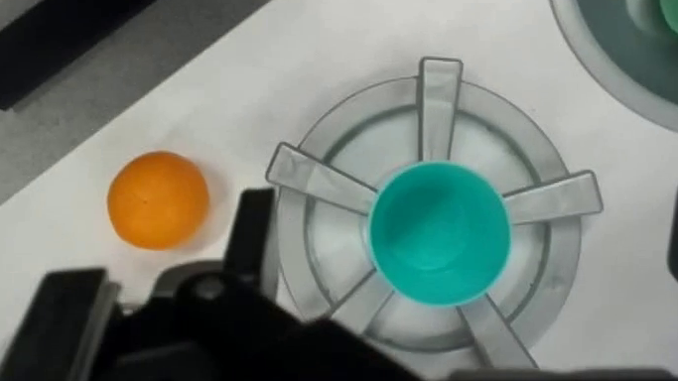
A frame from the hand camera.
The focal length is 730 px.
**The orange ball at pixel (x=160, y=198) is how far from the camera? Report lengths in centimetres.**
The camera is 29.9 cm from the orange ball at pixel (x=160, y=198).

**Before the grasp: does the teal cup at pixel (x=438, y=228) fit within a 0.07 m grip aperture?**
Yep.

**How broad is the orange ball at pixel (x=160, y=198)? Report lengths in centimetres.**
4.1 cm, roughly.

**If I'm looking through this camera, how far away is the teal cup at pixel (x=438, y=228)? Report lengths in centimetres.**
About 25.6 cm from the camera.

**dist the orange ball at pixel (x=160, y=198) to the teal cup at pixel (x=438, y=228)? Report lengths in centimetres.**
Just about 11.7 cm.

